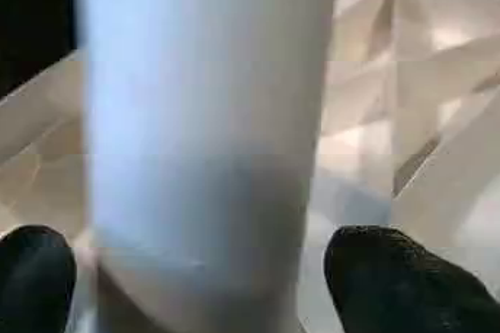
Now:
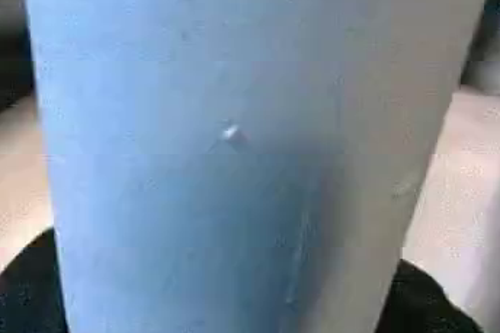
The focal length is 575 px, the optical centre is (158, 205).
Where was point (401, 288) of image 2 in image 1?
on the gripper
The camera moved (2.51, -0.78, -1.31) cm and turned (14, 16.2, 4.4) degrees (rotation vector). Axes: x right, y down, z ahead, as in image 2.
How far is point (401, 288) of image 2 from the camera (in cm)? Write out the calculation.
Match in image 1: it moves with the camera, so can't triangulate
Depth ≈ 8.4 cm
